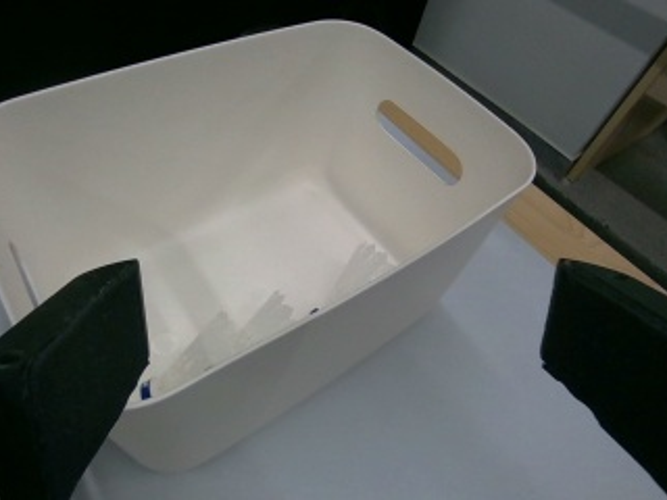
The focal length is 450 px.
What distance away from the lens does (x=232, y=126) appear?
322 mm

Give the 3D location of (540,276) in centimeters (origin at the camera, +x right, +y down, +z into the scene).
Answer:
(17.5, 2.2, 39.3)

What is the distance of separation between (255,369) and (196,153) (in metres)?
0.20

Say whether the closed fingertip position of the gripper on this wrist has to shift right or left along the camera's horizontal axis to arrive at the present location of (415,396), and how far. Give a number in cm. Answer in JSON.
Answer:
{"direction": "right", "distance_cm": 5.4}

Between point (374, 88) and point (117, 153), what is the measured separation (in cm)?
18.1

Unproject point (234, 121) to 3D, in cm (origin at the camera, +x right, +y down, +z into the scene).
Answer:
(-7.1, -9.2, 32.1)

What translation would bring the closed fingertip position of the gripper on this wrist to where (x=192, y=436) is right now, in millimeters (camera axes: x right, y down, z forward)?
(-64, 77, 84)

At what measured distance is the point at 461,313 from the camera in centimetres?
35.8

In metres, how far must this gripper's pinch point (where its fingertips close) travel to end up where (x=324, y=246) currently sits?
0.26

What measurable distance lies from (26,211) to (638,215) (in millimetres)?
1601

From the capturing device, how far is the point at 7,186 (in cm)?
22.8

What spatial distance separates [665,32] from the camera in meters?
1.10

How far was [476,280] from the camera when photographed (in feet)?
1.25

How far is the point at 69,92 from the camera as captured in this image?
23.0 cm

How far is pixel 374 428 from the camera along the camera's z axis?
29.4cm

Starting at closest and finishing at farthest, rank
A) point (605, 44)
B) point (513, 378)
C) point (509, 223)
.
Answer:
point (513, 378), point (509, 223), point (605, 44)

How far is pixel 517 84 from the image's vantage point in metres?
1.41

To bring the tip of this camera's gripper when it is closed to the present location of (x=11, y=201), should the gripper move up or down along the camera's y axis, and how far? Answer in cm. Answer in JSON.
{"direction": "up", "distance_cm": 3.3}

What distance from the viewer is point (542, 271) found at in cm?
39.7

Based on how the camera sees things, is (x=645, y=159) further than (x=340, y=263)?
Yes

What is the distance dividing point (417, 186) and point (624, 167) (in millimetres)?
1516

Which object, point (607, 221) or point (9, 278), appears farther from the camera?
point (607, 221)

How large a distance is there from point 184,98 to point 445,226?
19.7 cm

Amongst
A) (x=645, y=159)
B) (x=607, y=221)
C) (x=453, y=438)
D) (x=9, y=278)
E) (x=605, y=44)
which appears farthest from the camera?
(x=645, y=159)

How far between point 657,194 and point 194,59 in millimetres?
1643

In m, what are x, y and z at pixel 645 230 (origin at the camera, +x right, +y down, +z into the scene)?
(0.913, -0.058, 1.382)
